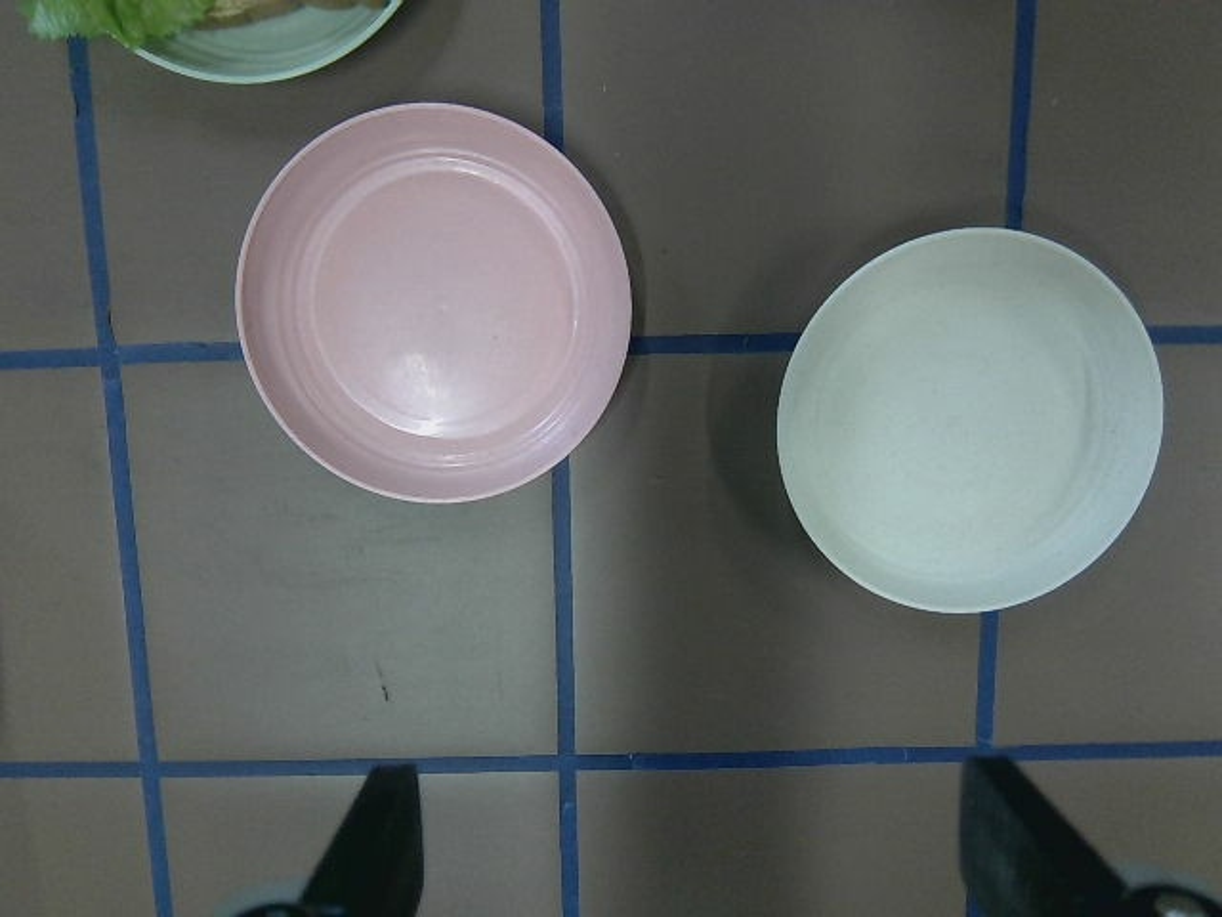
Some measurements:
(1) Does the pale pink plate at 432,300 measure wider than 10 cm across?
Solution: yes
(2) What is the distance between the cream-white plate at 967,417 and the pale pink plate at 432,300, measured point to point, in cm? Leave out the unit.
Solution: 29.5
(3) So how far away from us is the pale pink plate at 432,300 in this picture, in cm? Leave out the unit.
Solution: 47.2
